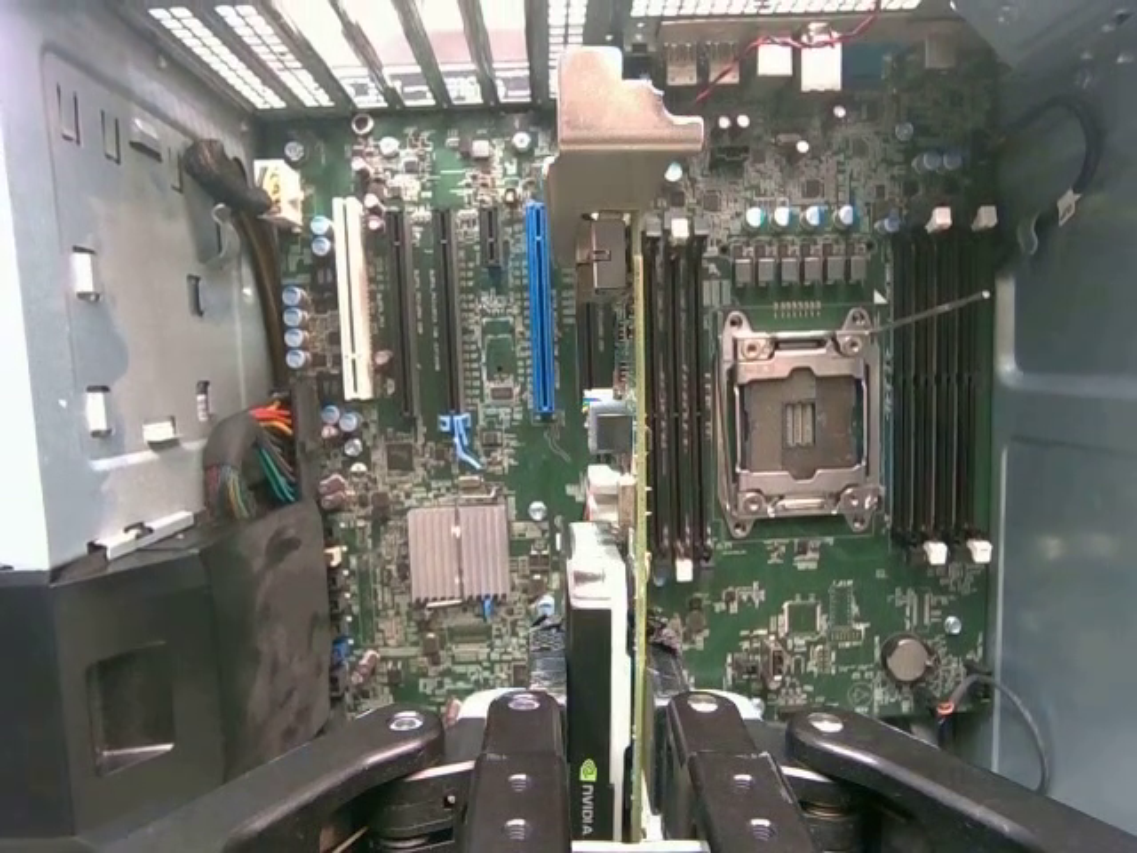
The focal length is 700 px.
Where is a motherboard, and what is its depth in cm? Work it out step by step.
Pixel: (819, 578)
Opposite edges: (317, 382), (988, 382)
Span in the image = 988 - 317 = 671 px
True span: about 30.5 cm
Distance from the camera = focal length * true span / span in the image = 700 * 30.5 / 671 = 31.8 cm
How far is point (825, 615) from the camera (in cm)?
32.9
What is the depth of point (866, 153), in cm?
31.0
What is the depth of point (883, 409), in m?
0.32
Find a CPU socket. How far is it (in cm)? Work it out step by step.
Pixel: (800, 391)
Opposite edges: (797, 334), (800, 517)
Span in the image = sqrt((800 - 797)^2 + (517 - 334)^2) = 183 px
True span: about 8.3 cm
Distance from the camera = focal length * true span / span in the image = 700 * 8.3 / 183 = 31.7 cm
